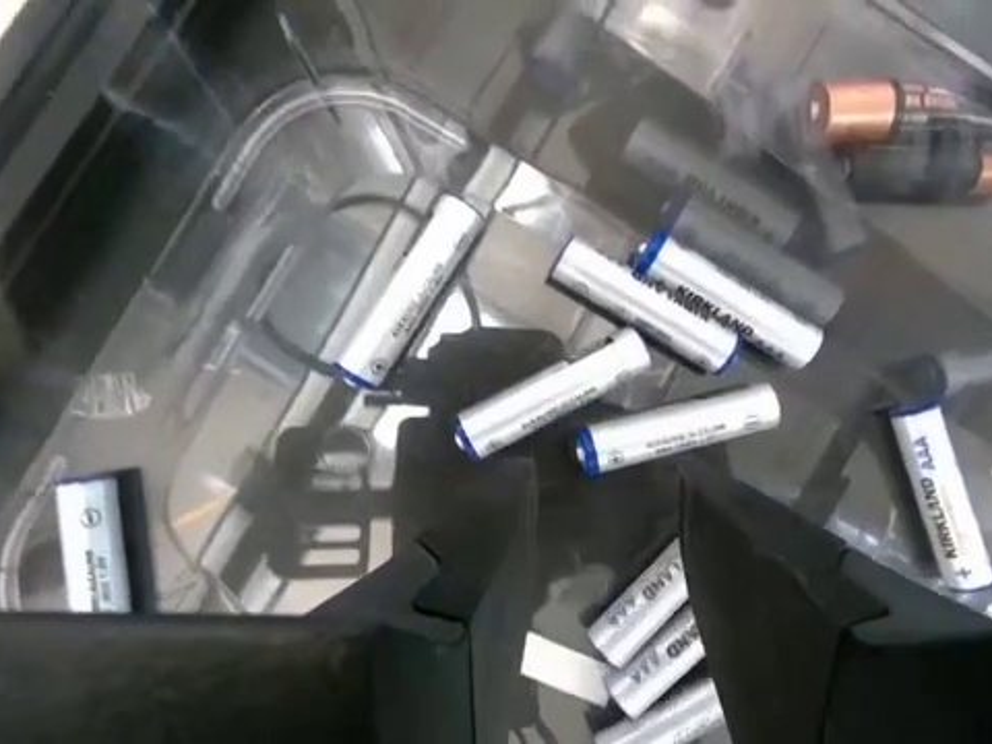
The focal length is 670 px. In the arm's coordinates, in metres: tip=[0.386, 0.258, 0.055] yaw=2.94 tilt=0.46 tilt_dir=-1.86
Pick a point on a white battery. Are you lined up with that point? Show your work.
White battery: at (571, 383)
Where the gripper would land: (587, 484)
Offset right in the picture ≈ -0.004 m
Offset up in the picture ≈ 0.022 m
Picture right, in the arm's axes = (cos(yaw), sin(yaw)) = (cos(2.94), sin(2.94)) = (-0.980, 0.200)
Picture up, in the arm's axes = (-sin(yaw), cos(yaw)) = (-0.200, -0.980)
Move = offset right * picture right + offset up * picture up = -0.004 * (-0.980, 0.200) + 0.022 * (-0.200, -0.980) = (0.000, -0.022) m
Goal = tip + move = (0.386, 0.258) + (0.000, -0.022) = (0.386, 0.236) m
Distance to move = sqrt(0.000^2 + (-0.022)^2) = 0.022 m
Lined up (within 0.02 m)? 0.022 >= 0.02, so no
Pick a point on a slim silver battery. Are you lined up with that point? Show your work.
Slim silver battery: at (590, 275)
Where the gripper would land: (587, 484)
Offset right in the picture ≈ 0.000 m
Offset up in the picture ≈ 0.045 m
Picture right, in the arm's axes = (cos(yaw), sin(yaw)) = (cos(2.94), sin(2.94)) = (-0.980, 0.200)
Picture up, in the arm's axes = (-sin(yaw), cos(yaw)) = (-0.200, -0.980)
Move = offset right * picture right + offset up * picture up = 0.000 * (-0.980, 0.200) + 0.045 * (-0.200, -0.980) = (-0.009, -0.044) m
Goal = tip + move = (0.386, 0.258) + (-0.009, -0.044) = (0.377, 0.214) m
Distance to move = sqrt((-0.009)^2 + (-0.044)^2) = 0.045 m
Lined up (within 0.02 m)? 0.045 >= 0.02, so no
